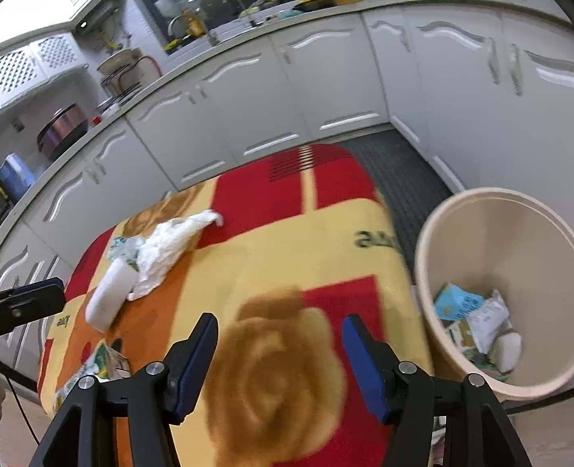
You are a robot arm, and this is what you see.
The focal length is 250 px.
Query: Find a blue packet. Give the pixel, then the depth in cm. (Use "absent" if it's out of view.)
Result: (457, 299), 35.5cm
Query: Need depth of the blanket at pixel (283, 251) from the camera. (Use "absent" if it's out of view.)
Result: The depth of the blanket at pixel (283, 251) is 21.5cm.
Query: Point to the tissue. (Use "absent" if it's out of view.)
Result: (169, 243)
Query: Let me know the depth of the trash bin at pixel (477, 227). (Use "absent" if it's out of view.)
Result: From the viewpoint of this photo, the trash bin at pixel (477, 227) is 28.8cm away.
